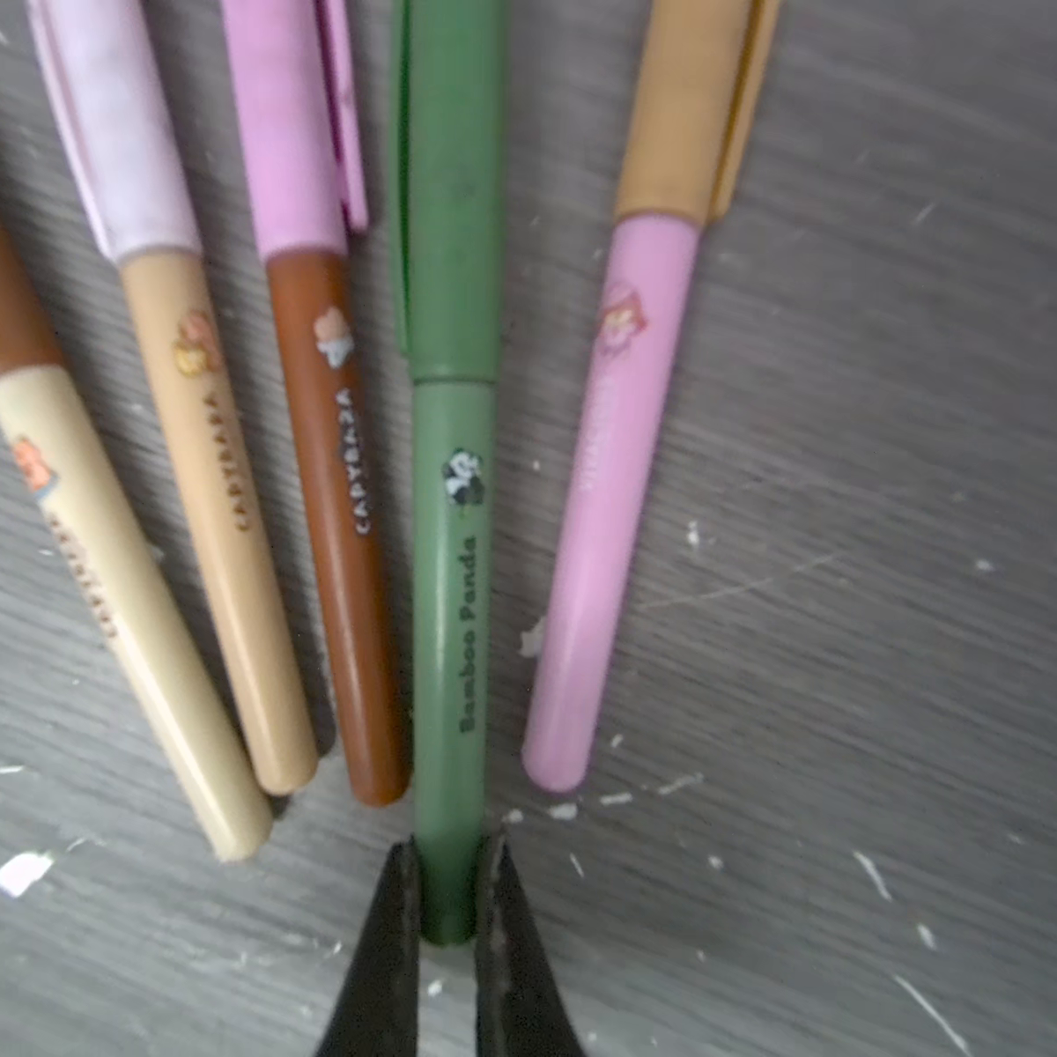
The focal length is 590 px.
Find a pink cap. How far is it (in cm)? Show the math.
Location: (146, 210)
Endpoints: (63, 140), (167, 113)
Apparent span = √((167 - 63)² + (140 - 113)²) = 107 px
Actual span ≈ 1.6 cm
Depth = focal length · actual span / apparent span = 590 · 1.6 / 107 = 8.8 cm
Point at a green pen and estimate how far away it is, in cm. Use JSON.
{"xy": [452, 291], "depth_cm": 7.7}
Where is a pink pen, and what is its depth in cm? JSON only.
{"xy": [710, 38], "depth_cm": 7.9}
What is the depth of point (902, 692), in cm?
9.5
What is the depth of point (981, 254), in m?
0.089
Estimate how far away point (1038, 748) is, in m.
0.095
